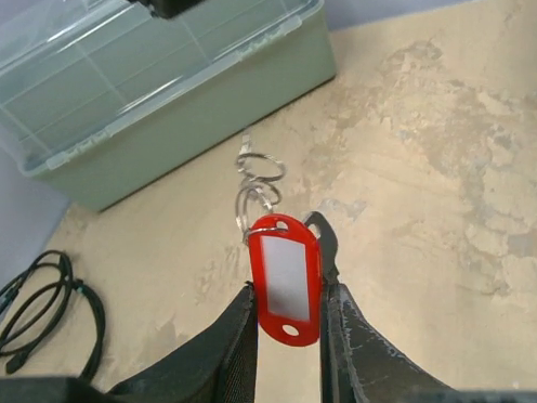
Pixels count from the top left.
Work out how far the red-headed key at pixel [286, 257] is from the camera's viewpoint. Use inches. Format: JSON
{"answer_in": 5.2}

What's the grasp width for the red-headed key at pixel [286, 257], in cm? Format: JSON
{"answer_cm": 2.2}

